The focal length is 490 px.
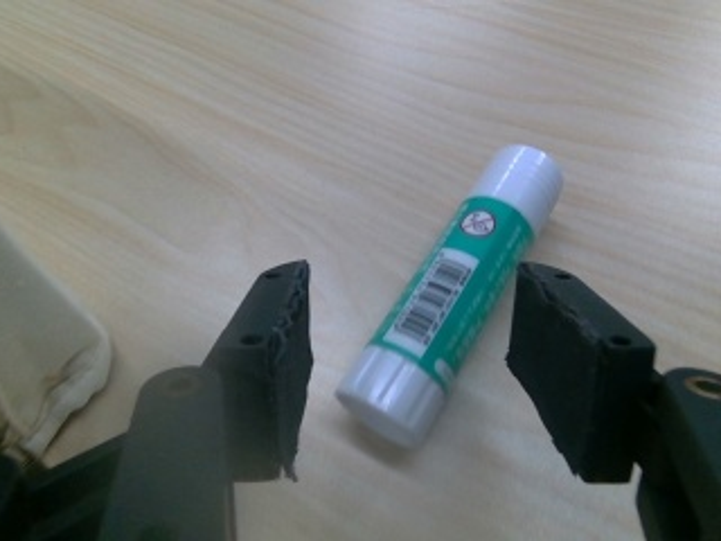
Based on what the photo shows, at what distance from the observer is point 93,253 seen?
0.18 meters

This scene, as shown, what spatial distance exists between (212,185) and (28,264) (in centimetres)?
7.9

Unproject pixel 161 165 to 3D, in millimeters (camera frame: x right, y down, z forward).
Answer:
(-80, -42, 199)

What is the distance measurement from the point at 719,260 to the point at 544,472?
0.10 metres

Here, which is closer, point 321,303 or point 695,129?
point 321,303

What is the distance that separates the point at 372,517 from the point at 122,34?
25.2 centimetres

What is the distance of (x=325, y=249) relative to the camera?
0.569 ft

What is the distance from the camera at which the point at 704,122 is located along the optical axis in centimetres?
19.2

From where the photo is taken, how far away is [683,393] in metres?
0.07

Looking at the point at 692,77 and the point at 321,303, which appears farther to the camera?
the point at 692,77

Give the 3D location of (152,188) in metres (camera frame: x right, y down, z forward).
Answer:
(-0.081, -0.032, 0.192)

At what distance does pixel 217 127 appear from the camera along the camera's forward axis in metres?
0.21

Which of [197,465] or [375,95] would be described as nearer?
[197,465]

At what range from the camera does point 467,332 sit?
0.13 metres

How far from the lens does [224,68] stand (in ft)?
0.75

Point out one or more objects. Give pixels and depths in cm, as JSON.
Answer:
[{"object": "white glue stick", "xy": [451, 289], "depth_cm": 13.2}]

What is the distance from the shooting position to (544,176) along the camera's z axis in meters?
0.15

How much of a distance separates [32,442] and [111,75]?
171mm
